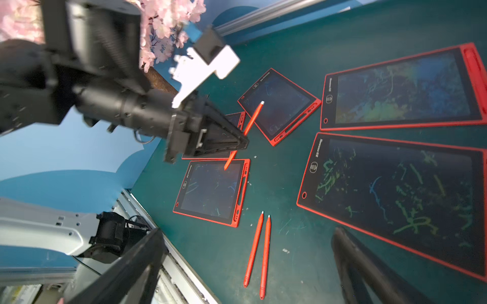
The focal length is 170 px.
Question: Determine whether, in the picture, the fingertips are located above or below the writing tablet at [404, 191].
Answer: In the picture, the fingertips are below the writing tablet at [404, 191].

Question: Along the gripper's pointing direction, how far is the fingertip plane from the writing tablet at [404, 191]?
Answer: The fingertips would draw level with the writing tablet at [404, 191] after a forward move of 0.129 metres.

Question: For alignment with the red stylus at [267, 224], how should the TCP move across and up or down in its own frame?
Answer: To line the gripper up with the red stylus at [267, 224] in its own frame, it should move 0.044 metres right and 0.186 metres down.

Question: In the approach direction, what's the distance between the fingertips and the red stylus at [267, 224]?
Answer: Along the tool axis, the red stylus at [267, 224] sits beyond the tool tip by 0.162 metres.

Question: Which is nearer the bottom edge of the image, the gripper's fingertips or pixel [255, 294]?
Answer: Pixel [255, 294] is nearer the bottom of the image than the gripper's fingertips.

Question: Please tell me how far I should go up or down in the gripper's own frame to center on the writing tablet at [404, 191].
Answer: The up/down offset of the writing tablet at [404, 191] from the tool axis, in the gripper's frame, is 0.081 metres down.

